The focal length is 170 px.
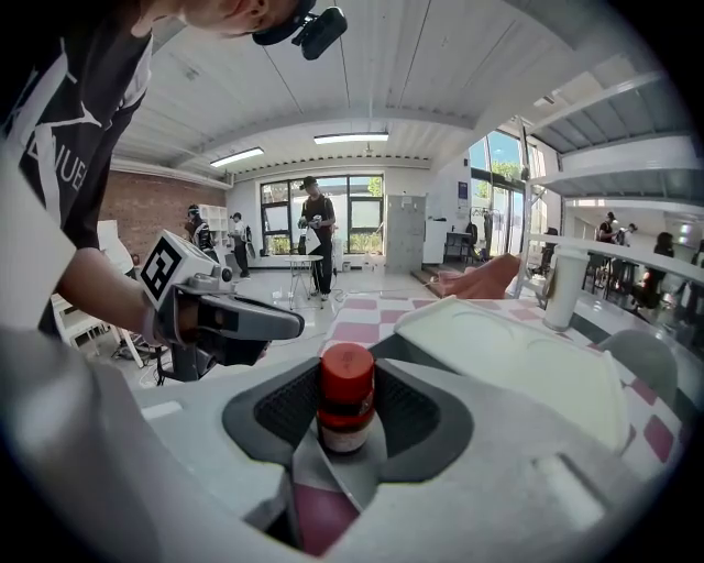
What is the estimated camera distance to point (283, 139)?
2.616 metres

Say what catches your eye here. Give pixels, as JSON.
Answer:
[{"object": "bottle", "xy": [345, 428]}]

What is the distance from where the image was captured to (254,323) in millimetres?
144

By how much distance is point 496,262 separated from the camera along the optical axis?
1.043m

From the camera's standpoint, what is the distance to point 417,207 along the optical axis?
352.0cm

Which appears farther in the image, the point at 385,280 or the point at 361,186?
the point at 361,186

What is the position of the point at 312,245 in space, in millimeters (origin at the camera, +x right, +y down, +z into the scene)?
(-487, -442, 2260)

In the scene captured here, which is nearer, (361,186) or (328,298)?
(328,298)

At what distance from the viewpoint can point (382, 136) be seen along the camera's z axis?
2.140 meters

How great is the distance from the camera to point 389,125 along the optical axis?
2261 mm

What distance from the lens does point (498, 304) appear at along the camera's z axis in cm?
38.5

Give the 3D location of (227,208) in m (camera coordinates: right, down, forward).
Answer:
(-3.686, -2.113, 4.208)

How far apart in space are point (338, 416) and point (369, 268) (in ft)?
13.614

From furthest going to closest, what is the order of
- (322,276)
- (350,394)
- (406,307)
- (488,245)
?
(488,245)
(322,276)
(406,307)
(350,394)

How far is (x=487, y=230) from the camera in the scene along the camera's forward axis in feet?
12.936

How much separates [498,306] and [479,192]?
5.411m

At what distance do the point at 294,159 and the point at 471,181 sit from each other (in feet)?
15.717

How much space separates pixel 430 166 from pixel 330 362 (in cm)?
500.9
